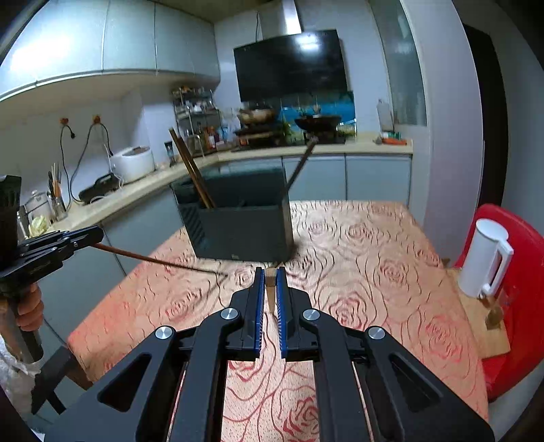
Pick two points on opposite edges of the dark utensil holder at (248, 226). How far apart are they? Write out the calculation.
Actual span ≈ 16.6 cm
Edge pixels: (230, 174), (235, 259)
Apparent span = √((235 − 230)² + (259 − 174)²) = 85 px
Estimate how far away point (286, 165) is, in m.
1.188
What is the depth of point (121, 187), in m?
0.998
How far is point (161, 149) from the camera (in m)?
1.279
